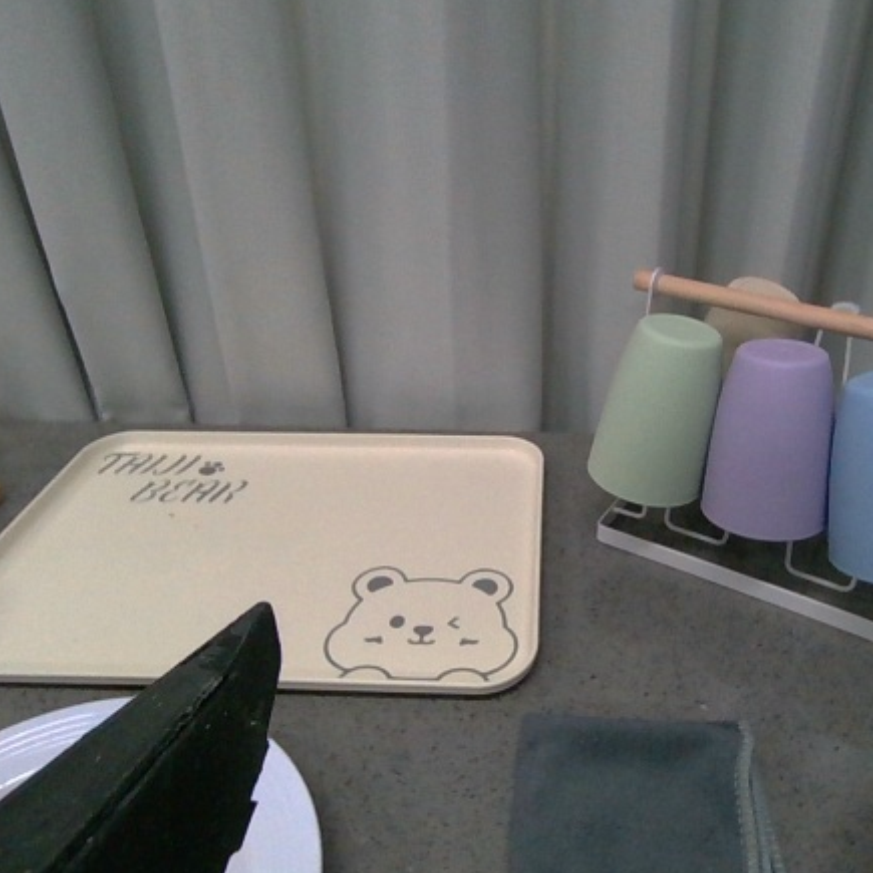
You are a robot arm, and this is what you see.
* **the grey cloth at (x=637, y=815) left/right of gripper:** right
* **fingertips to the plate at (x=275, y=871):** 115 mm to the left, 259 mm down, 127 mm forward
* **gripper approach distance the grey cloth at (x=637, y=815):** 165 mm
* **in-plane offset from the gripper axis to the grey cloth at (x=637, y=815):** 45 mm to the right, 274 mm down
